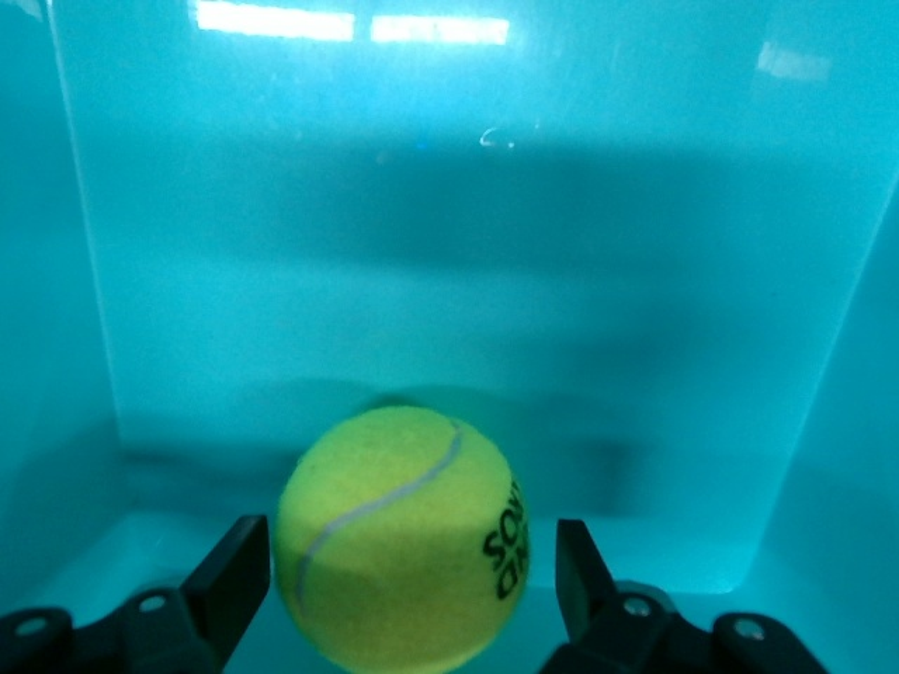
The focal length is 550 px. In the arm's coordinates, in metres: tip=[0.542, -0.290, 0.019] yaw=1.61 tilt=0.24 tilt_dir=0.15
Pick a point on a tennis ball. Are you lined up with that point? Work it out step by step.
Tennis ball: pixel (403, 552)
Where the gripper would land: (417, 536)
Error right in the picture ≈ -0.001 m
Error up in the picture ≈ 0.021 m (as if seen from straight overhead; perspective puts the point's pixel below the landing spot)
Picture right, in the arm's axes = (cos(yaw), sin(yaw)) = (cos(1.61), sin(1.61)) = (-0.039, 0.999)
Picture up, in the arm's axes = (-sin(yaw), cos(yaw)) = (-0.999, -0.039)
Move = error right × picture right + error up × picture up = -0.001 × (-0.039, 0.999) + 0.021 × (-0.999, -0.039) = (-0.021, -0.002) m
Target = tip + move = (0.542, -0.290) + (-0.021, -0.002) = (0.521, -0.292) m
Length of the move = √((-0.021)² + (-0.002)²) = 0.021 m
Lined up (within 0.02 m)? 0.021 ≥ 0.02, so no
